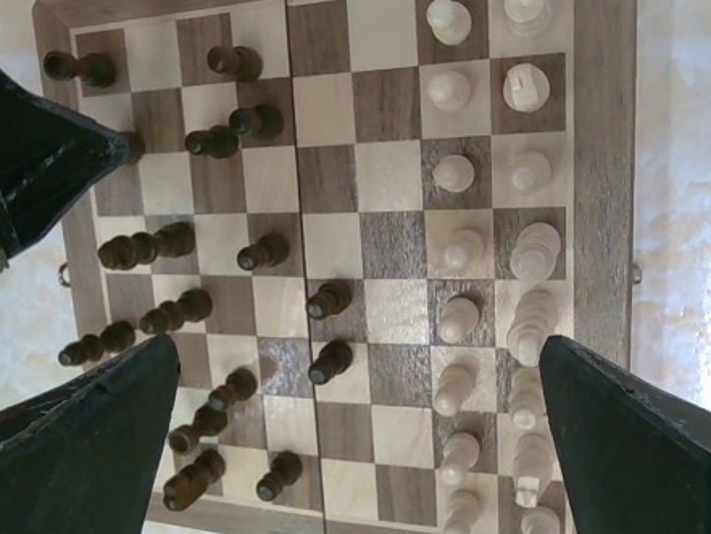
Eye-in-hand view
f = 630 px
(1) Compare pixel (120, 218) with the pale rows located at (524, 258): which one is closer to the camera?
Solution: The pale rows located at (524, 258).
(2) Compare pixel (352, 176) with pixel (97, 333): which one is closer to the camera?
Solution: Pixel (352, 176).
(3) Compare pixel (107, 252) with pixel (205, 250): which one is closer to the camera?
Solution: Pixel (107, 252).
